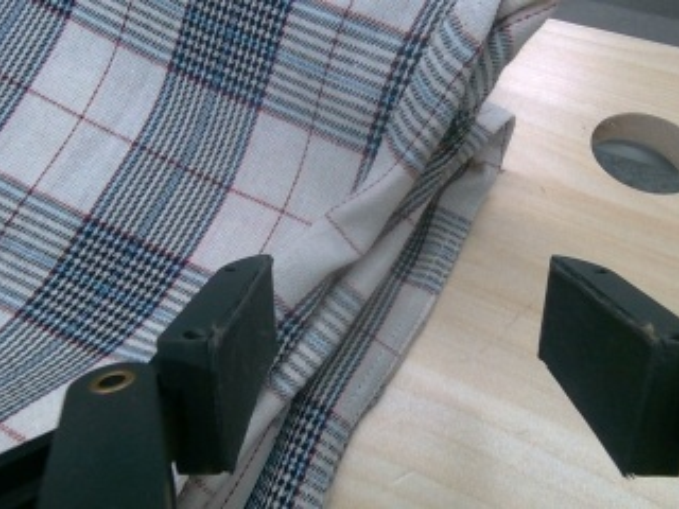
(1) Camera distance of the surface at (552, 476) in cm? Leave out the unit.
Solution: 13.9
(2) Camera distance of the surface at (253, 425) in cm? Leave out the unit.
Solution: 13.4
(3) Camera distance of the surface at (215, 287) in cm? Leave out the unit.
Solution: 8.6
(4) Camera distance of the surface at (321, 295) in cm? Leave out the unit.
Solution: 14.3
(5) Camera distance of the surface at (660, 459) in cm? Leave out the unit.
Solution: 7.0
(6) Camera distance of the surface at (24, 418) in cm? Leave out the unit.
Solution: 12.6
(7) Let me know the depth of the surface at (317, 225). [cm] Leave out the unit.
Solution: 14.1
